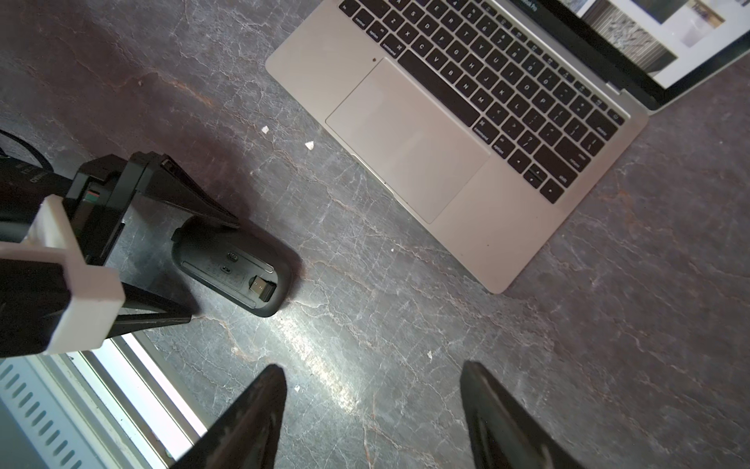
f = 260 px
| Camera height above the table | 9.9 in |
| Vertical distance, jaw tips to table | 6.0 in |
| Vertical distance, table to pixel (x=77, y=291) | 5.3 in |
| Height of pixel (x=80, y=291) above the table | 5.2 in |
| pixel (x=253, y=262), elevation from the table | 1.0 in |
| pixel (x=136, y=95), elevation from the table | 0.0 in |
